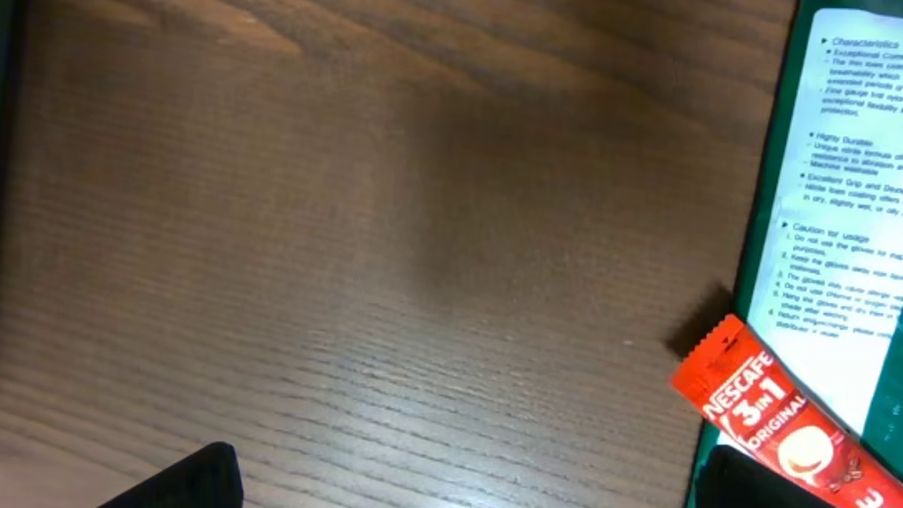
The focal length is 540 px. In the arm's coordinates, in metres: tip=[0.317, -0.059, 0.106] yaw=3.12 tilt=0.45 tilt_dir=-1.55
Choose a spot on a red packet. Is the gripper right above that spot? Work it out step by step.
Red packet: at (732, 377)
Where the gripper would land: (467, 370)
Gap right in the picture ≈ 0.093 m
Gap up in the picture ≈ 0.002 m
Picture right, in the arm's axes = (cos(yaw), sin(yaw)) = (cos(3.12), sin(3.12)) = (-1.000, 0.022)
Picture up, in the arm's axes = (-sin(yaw), cos(yaw)) = (-0.022, -1.000)
Move = gap right × picture right + gap up × picture up = 0.093 × (-1.000, 0.022) + 0.002 × (-0.022, -1.000) = (-0.093, 0.000) m
Goal = tip + move = (0.317, -0.059) + (-0.093, 0.000) = (0.224, -0.059) m
Length of the move = √((-0.093)² + 0.000²) = 0.093 m
Lined up (within 0.02 m)? 0.093 ≥ 0.02, so no
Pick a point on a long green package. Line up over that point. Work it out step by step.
Long green package: at (865, 290)
Where the gripper would land: (467, 370)
Gap right in the picture ≈ 0.140 m
Gap up in the picture ≈ 0.032 m
Picture right, in the arm's axes = (cos(yaw), sin(yaw)) = (cos(3.12), sin(3.12)) = (-1.000, 0.022)
Picture up, in the arm's axes = (-sin(yaw), cos(yaw)) = (-0.022, -1.000)
Move = gap right × picture right + gap up × picture up = 0.140 × (-1.000, 0.022) + 0.032 × (-0.022, -1.000) = (-0.141, -0.029) m
Goal = tip + move = (0.317, -0.059) + (-0.141, -0.029) = (0.176, -0.088) m
Length of the move = √((-0.141)² + (-0.029)²) = 0.144 m
Lined up already (within 0.02 m)? 0.144 ≥ 0.02, so no
